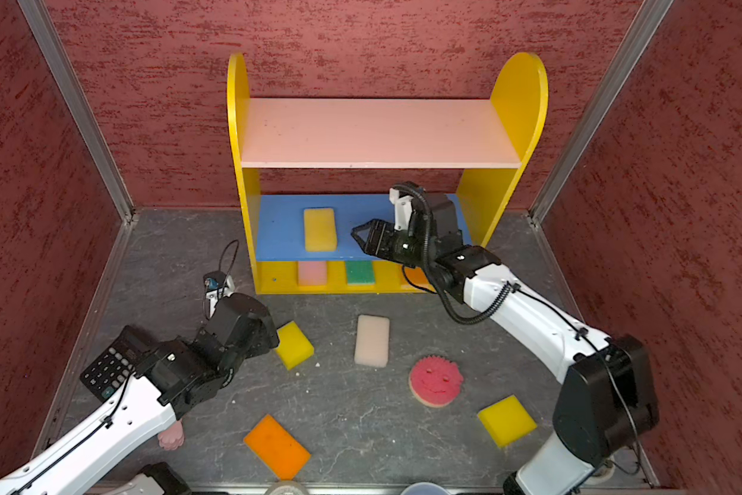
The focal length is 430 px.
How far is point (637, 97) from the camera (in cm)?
90.9
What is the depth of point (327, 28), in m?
0.873
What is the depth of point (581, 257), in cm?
108.6
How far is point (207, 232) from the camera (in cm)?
119.5
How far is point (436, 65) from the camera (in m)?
0.934
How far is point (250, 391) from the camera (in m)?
0.898
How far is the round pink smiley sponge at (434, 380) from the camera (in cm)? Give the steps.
Edges: (423, 403), (446, 358)
Real size ≈ 10.5 cm
Size in pixels = sqrt((446 - 423)^2 + (403 - 358)^2) = 51 px
Distance from the camera = focal length * real size / size in pixels = 430 * 10.5 / 51 = 88.5 cm
